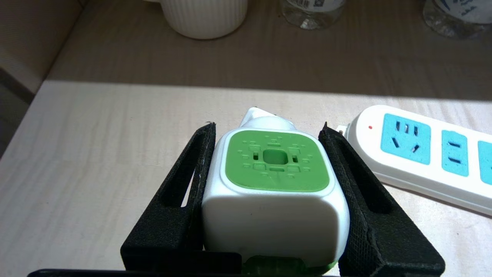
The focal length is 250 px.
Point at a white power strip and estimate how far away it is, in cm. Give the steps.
Position in the image: (426, 155)
Edge pixels: (409, 189), (431, 118)
Size in pixels = √((431 - 409)² + (189 - 118)²) = 74 px
True size ≈ 5.5 cm
Depth = focal length × true size / size in pixels = 250 × 5.5 / 74 = 18.6 cm
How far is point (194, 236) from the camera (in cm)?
6.7
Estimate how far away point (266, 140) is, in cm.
8.3
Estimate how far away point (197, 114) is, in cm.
22.1
